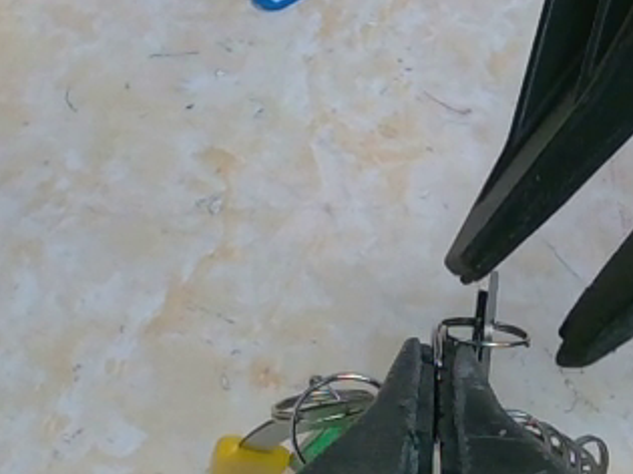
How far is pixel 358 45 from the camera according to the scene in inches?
16.19

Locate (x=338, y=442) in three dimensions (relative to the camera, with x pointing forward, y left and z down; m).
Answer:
(0.097, -0.003, 0.025)

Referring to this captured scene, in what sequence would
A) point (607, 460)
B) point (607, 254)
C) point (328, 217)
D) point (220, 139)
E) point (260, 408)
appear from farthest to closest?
point (220, 139) > point (328, 217) > point (607, 254) > point (260, 408) > point (607, 460)

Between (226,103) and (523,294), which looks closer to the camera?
(523,294)

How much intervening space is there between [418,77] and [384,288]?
0.125 m

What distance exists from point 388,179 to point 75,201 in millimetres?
138

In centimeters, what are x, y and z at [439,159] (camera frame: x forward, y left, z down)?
(36.2, -5.7, -3.6)

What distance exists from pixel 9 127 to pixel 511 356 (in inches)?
10.15

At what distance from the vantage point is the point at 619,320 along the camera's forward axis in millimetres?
131

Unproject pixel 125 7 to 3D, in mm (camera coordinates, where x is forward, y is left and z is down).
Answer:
(441, 100, -122)

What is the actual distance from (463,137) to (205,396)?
16.7 cm

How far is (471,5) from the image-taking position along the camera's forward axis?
42.3cm

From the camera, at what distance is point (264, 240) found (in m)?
0.344

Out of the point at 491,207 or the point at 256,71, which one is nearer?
the point at 491,207

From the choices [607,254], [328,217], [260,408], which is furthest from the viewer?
[328,217]

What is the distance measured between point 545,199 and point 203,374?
208 mm

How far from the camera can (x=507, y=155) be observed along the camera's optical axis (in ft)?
0.488

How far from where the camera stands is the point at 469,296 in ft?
1.043

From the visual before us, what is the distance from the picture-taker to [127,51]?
16.57 inches

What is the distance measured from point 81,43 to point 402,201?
19.4 centimetres

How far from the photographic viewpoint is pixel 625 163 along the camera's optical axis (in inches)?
13.80

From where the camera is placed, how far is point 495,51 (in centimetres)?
40.1
